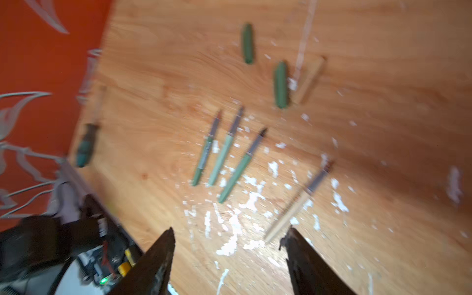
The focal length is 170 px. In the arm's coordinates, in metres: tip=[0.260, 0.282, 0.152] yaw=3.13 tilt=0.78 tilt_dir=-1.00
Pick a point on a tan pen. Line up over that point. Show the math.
Tan pen: at (298, 202)
Spot straight below the gripper: (282, 202)
Error right in the image ≈ 0.020 m
Error up in the image ≈ 0.002 m
Image right, in the arm's axes = (cos(yaw), sin(yaw)) = (cos(3.13), sin(3.13)) = (-1.000, 0.012)
Image up, in the arm's axes = (-sin(yaw), cos(yaw)) = (-0.012, -1.000)
Move = error right × image right + error up × image up = 0.020 × (-1.000, 0.012) + 0.002 × (-0.012, -1.000) = (-0.020, -0.002) m
Target = tip + move = (0.260, 0.282) + (-0.020, -0.002) = (0.240, 0.280) m
Length of the move = √((-0.020)² + (-0.002)²) = 0.02010 m
Lined up before moving (within 0.02 m)? 0.02010 ≥ 0.02, so no
